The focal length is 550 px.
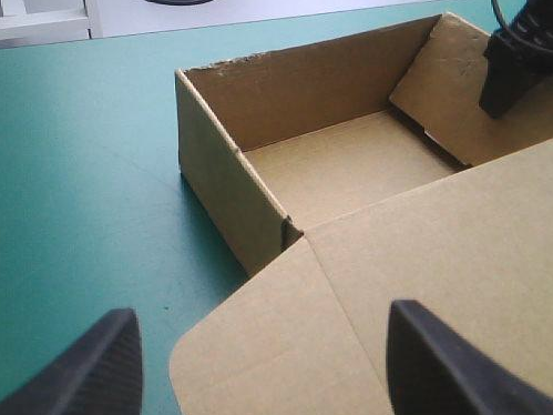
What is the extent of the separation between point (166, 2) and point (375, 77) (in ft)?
8.653

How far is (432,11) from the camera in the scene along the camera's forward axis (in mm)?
768

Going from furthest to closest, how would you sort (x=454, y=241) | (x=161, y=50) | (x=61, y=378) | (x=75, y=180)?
(x=161, y=50), (x=75, y=180), (x=454, y=241), (x=61, y=378)

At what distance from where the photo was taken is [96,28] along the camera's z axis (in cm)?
260.1

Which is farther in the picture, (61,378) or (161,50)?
(161,50)

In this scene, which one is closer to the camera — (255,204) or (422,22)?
(255,204)

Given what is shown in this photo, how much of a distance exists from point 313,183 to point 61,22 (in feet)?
8.072

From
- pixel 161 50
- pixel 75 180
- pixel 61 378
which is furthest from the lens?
pixel 161 50

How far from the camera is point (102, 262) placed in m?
0.396

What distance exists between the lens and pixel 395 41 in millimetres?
506

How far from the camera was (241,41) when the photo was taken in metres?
0.673

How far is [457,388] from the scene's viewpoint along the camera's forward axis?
84 mm

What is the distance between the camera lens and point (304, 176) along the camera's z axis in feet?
1.600

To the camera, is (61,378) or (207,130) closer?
(61,378)

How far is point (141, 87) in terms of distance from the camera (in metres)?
0.581

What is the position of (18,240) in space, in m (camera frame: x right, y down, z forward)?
(-0.194, 0.025, 0.408)

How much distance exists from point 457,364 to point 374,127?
1.577ft

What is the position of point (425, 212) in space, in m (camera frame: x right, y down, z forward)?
(0.084, 0.003, 0.313)

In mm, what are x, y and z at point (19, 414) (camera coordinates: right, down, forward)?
(-36, 29, 77)

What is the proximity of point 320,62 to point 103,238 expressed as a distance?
0.767 feet

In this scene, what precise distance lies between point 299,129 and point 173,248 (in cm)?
18.6

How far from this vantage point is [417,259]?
0.954 ft

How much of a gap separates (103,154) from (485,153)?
344mm
